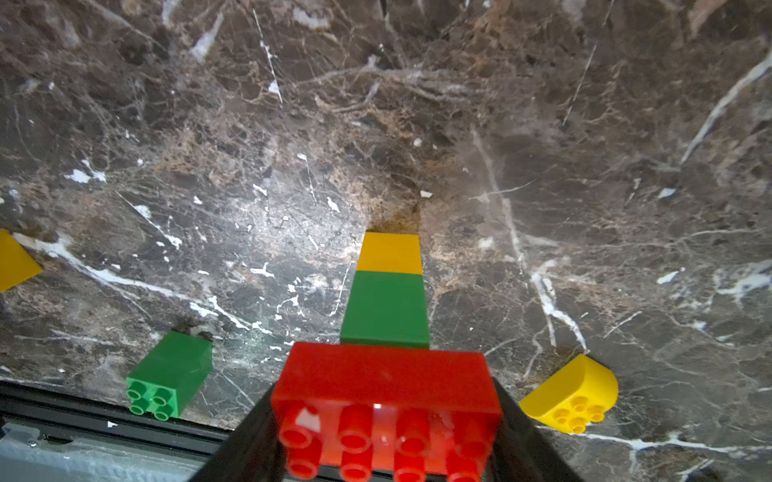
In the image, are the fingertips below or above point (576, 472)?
Above
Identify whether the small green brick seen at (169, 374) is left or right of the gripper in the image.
Left
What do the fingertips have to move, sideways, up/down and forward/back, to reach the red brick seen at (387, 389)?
Right by 0.0 cm, up by 1.9 cm, back by 1.2 cm
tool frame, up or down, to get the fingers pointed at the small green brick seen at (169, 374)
Down
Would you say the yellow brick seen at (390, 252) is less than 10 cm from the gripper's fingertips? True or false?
True
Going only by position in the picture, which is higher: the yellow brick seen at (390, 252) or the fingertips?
The yellow brick seen at (390, 252)
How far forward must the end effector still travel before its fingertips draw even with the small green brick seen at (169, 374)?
Approx. 6.1 cm
